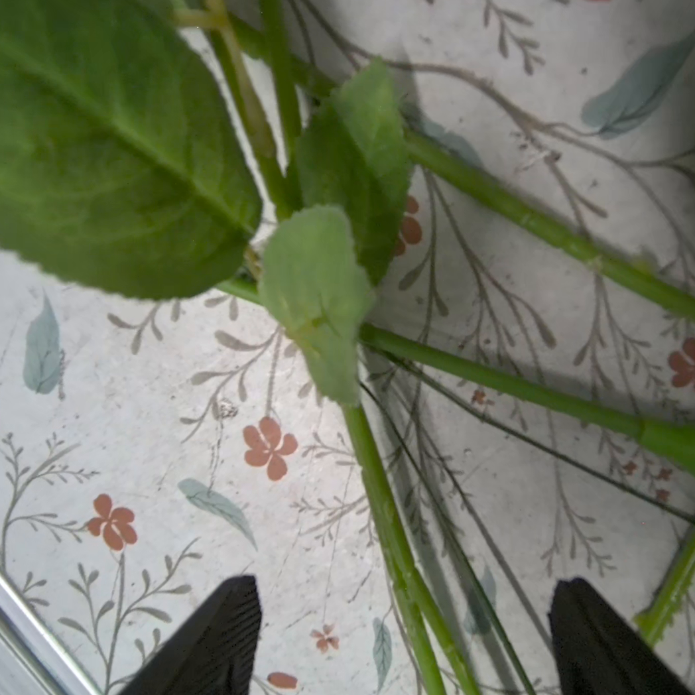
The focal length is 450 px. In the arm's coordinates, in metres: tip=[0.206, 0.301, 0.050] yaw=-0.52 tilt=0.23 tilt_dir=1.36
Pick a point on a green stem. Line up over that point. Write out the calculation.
Green stem: at (390, 508)
Where the gripper would land: (421, 486)
Offset right in the picture: about -0.009 m
Offset up in the picture: about -0.004 m
Picture right, in the arm's axes = (cos(yaw), sin(yaw)) = (cos(-0.52), sin(-0.52)) = (0.868, -0.497)
Picture up, in the arm's axes = (-sin(yaw), cos(yaw)) = (0.497, 0.868)
Move = offset right * picture right + offset up * picture up = -0.009 * (0.868, -0.497) + (-0.004) * (0.497, 0.868) = (-0.010, 0.001) m
Goal = tip + move = (0.206, 0.301) + (-0.010, 0.001) = (0.196, 0.302) m
Length of the move = sqrt((-0.010)^2 + 0.001^2) = 0.010 m
Lined up to begin with (within 0.02 m)? 0.010 < 0.02, so yes
